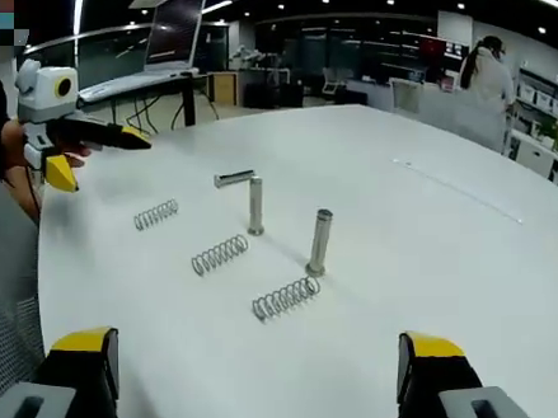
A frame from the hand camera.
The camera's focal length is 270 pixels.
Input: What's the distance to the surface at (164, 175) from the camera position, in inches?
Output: It's 15.1 inches away.
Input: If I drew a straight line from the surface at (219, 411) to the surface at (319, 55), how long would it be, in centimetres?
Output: Best guess: 542.3 centimetres.
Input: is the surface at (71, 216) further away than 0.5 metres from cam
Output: no
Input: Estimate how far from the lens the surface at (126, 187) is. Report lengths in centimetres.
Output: The camera is 34.9 centimetres from the surface at (126, 187).
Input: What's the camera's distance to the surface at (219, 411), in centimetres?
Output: I'd say 11.7 centimetres.
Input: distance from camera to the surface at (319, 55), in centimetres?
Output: 451.7 centimetres or so.
